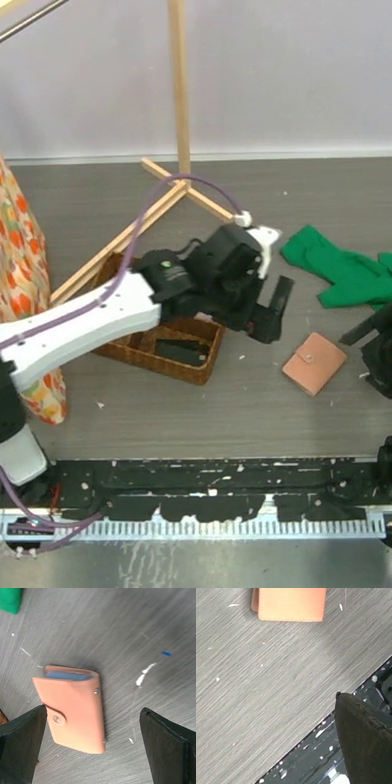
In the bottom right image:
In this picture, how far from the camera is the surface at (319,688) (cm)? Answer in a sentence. In camera coordinates, the surface at (319,688) has a depth of 37.3 cm.
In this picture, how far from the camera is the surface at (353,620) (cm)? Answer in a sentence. In camera coordinates, the surface at (353,620) has a depth of 36.6 cm.
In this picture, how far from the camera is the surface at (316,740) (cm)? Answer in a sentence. In camera coordinates, the surface at (316,740) has a depth of 39.2 cm.
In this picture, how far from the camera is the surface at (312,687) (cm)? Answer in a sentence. In camera coordinates, the surface at (312,687) has a depth of 36.8 cm.
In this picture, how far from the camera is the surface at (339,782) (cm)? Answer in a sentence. In camera coordinates, the surface at (339,782) has a depth of 42.3 cm.
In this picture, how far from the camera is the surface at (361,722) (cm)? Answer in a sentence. In camera coordinates, the surface at (361,722) has a depth of 11.9 cm.
